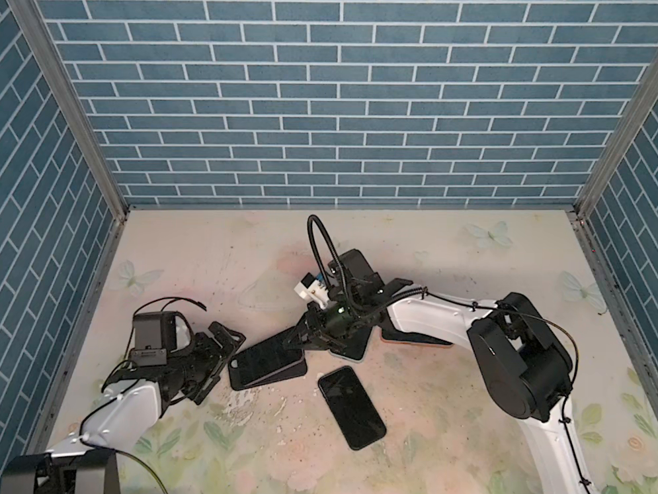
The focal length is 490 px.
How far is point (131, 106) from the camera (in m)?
1.046
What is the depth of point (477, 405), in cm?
91.2
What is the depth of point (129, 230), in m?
1.210
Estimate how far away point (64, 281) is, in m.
1.031
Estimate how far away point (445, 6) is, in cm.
88.8
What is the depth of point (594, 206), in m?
1.245
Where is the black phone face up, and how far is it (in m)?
(358, 421), 0.887 m
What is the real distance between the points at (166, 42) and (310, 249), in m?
0.490
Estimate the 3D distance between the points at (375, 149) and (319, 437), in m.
0.634
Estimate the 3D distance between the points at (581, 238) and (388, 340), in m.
0.598
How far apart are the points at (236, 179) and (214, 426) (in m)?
0.596
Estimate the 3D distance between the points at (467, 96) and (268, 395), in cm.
73.2
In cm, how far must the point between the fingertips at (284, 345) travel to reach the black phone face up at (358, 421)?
19.3
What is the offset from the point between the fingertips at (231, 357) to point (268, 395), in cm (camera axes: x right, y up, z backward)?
6.6, -7.6, -1.5
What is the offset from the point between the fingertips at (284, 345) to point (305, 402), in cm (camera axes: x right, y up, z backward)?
3.8, -10.8, -0.1
